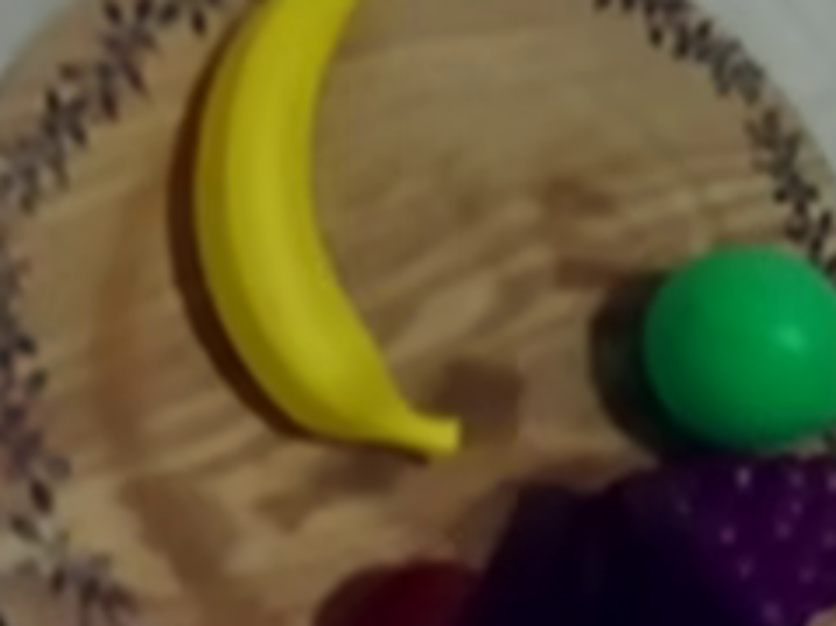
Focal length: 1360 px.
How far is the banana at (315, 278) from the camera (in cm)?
40.8
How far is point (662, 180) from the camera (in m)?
0.488
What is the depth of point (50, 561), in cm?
35.0
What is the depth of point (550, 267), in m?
0.460
